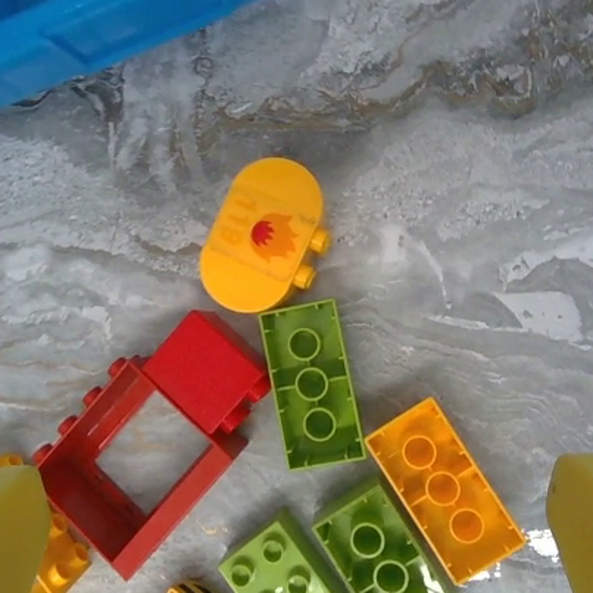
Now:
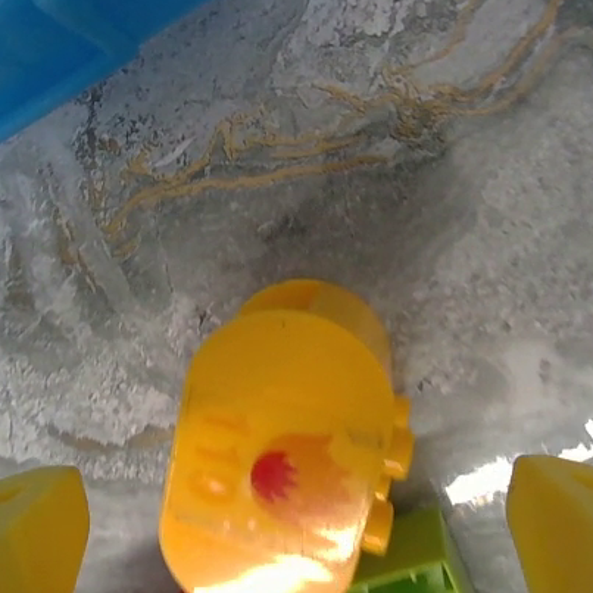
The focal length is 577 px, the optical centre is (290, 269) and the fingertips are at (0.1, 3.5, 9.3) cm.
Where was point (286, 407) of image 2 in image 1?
[274, 200]
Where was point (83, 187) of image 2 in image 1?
[192, 116]
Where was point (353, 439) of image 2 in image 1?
[302, 220]
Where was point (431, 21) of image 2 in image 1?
[373, 71]
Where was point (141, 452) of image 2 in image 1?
[184, 257]
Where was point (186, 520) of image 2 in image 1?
[216, 251]
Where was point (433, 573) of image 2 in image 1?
[326, 305]
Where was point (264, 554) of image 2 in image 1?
[249, 271]
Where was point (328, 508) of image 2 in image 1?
[284, 253]
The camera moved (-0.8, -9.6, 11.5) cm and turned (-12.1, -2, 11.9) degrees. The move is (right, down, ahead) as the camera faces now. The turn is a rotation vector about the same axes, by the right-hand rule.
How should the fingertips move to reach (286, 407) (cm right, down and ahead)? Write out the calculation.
Same point in image 1: (274, 200)
Lens distortion: small
With the camera's turn undone = (274, 200) rotated by (12.1, 2, -11.9) degrees = (266, 75)
Shift in y = 75 - 407 = -332 px
Pixels from centre = 75 - 269 = -194 px
Depth = (focal length · move down - pixels from centre · move ahead) / shift = (577 · (-9.6) - (-194) · 11.5) / (-332) = (-5539.2 - (-2231)) / (-332) = -3308.2 / (-332) = 10.0 cm
Right of the camera = (x - centre x) · depth / focal length = (286 - 290) · 10.0 / 577 = -0.1 cm
Down from the camera = (y - centre y) · depth / focal length = (407 - 269) · 10.0 / 577 = 2.4 cm
From the fingertips = (right, down, depth) - fingertips = (-0.1, 2.4, 10.0) - (0.1, 3.5, 9.3) = (-0.2, -1.1, 0.7) cm
Between the fingers? maybe
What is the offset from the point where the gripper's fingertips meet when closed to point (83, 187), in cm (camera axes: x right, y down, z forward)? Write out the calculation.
Same point in image 1: (192, 116)
Lens distortion: small
With the camera's turn undone = (192, 116) rotated by (12.1, 2, -11.9) degrees = (161, 2)
Shift in y = 2 - 187 = -185 px
Pixels from centre = 2 - 269 = -267 px
Depth = (focal length · move down - pixels from centre · move ahead) / shift = (577 · (-9.6) - (-267) · 11.5) / (-185) = (-5539.2 - (-3070.5)) / (-185) = -2468.7 / (-185) = 13.3 cm
Right of the camera = (x - centre x) · depth / focal length = (83 - 290) · 13.3 / 577 = -4.8 cm
Down from the camera = (y - centre y) · depth / focal length = (187 - 269) · 13.3 / 577 = -1.9 cm
From the fingertips = (right, down, depth) - fingertips = (-4.8, -1.9, 13.3) - (0.1, 3.5, 9.3) = (-4.9, -5.4, 4.0) cm
Between the fingers? no
